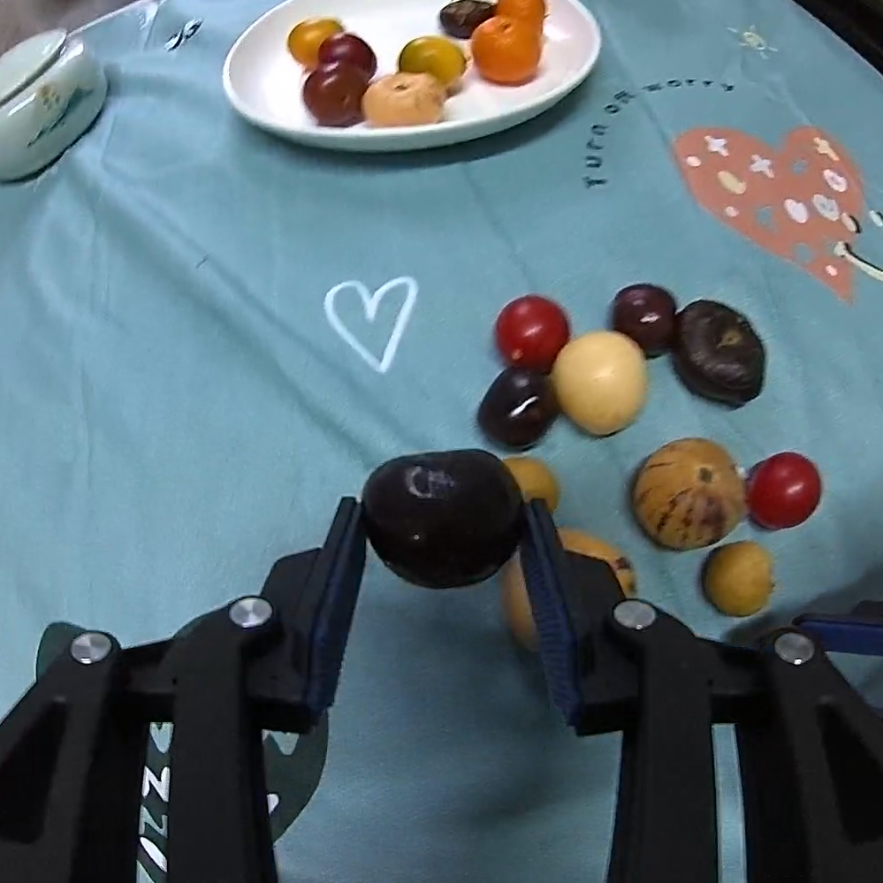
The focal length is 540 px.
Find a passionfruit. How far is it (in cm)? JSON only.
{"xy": [443, 530], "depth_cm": 10.6}
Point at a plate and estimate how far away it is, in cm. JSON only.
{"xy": [264, 87], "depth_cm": 31.8}
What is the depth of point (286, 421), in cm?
22.1
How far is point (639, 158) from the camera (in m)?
0.28
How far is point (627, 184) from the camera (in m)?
0.27
